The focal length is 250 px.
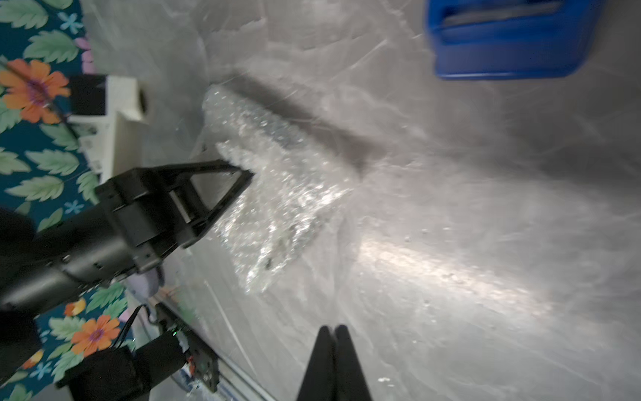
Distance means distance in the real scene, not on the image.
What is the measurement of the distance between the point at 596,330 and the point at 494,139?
104mm

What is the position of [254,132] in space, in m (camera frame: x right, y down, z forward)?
(-0.055, -0.052, 0.206)

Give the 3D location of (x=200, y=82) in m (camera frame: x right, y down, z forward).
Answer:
(-0.133, -0.123, 0.276)

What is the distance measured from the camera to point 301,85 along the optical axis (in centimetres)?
20.2

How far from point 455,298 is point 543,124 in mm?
106

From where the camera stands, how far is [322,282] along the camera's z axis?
0.227m

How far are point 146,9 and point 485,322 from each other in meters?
0.474

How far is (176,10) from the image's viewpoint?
11.03 inches

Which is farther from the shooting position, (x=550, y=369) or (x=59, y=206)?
(x=59, y=206)

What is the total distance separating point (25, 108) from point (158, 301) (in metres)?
0.422

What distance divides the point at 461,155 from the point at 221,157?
7.78 inches

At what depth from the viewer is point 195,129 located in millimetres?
298

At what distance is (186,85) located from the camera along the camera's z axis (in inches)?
11.53

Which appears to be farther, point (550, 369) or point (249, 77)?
point (249, 77)

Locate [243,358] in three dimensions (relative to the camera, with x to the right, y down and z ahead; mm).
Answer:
(-104, 197, 333)

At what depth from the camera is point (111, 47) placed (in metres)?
0.409

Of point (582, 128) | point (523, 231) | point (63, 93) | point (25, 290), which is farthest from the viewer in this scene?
point (63, 93)

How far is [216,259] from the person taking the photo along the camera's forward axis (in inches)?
12.90

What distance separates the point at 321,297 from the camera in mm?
231

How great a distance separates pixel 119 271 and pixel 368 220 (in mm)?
201

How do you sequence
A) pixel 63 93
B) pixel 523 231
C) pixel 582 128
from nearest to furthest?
pixel 582 128 < pixel 523 231 < pixel 63 93

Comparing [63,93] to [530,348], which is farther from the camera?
[63,93]

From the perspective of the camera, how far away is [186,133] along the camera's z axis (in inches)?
12.25
